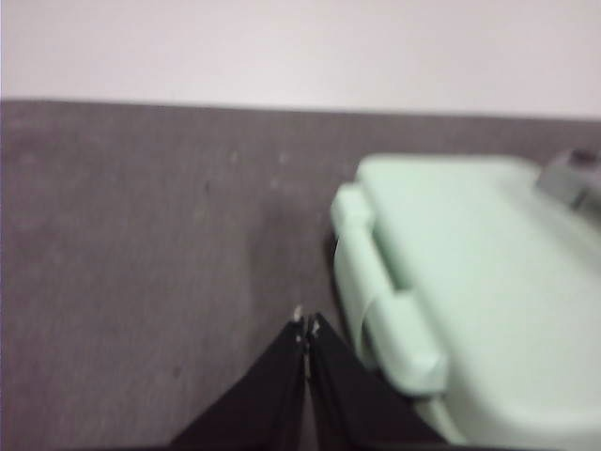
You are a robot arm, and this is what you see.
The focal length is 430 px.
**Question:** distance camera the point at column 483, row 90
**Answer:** 74.2 cm.

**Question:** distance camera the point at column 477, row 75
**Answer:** 72.5 cm.

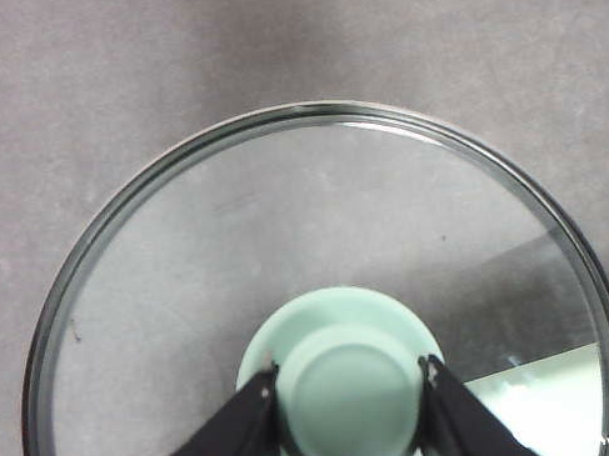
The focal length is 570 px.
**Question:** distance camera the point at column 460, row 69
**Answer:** 38.3 cm.

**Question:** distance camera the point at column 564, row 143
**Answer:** 37.0 cm.

